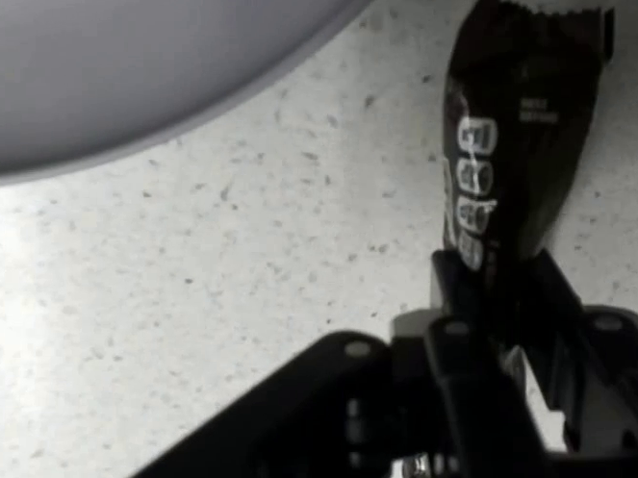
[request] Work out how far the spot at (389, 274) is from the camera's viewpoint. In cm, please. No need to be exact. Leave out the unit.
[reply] 20
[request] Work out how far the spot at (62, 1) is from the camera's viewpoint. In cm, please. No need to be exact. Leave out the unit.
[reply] 15
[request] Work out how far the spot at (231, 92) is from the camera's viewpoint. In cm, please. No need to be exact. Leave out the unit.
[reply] 15
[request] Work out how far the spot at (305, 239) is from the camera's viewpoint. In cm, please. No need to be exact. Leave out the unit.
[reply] 19
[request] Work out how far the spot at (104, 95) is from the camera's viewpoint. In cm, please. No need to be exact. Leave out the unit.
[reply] 15
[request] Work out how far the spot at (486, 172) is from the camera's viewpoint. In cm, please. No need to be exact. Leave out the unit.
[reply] 14
